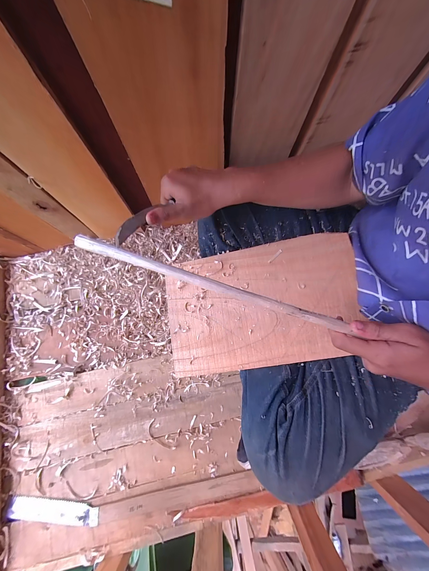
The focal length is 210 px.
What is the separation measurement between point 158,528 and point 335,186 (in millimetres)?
732

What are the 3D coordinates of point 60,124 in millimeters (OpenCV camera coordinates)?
(-207, -217, 284)

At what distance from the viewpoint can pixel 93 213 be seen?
464 millimetres

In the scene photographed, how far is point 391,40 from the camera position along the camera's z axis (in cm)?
27.7

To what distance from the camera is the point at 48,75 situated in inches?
9.70

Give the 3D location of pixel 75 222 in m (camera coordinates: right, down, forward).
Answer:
(-0.324, -0.146, 0.494)

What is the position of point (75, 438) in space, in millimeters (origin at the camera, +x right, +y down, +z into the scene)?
(-313, 345, 476)

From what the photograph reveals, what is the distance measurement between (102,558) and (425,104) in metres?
0.860

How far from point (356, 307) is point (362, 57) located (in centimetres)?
34.8

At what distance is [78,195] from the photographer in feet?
1.343

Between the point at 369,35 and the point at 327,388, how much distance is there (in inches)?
18.57

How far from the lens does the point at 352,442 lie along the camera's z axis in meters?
0.298

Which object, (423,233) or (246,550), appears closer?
(423,233)

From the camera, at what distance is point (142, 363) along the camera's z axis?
0.514m

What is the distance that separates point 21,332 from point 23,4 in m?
0.584

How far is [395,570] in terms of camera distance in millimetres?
1060

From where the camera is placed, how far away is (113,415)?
1.616 feet

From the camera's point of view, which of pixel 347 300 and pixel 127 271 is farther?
pixel 127 271

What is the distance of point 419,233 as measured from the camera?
23.5cm

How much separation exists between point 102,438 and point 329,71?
2.609 ft

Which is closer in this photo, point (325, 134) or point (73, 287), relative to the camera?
point (325, 134)

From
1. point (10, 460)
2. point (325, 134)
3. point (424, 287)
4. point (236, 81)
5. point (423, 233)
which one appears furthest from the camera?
point (10, 460)

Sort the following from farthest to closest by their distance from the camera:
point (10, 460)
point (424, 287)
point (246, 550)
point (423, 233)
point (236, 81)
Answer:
1. point (246, 550)
2. point (10, 460)
3. point (236, 81)
4. point (424, 287)
5. point (423, 233)
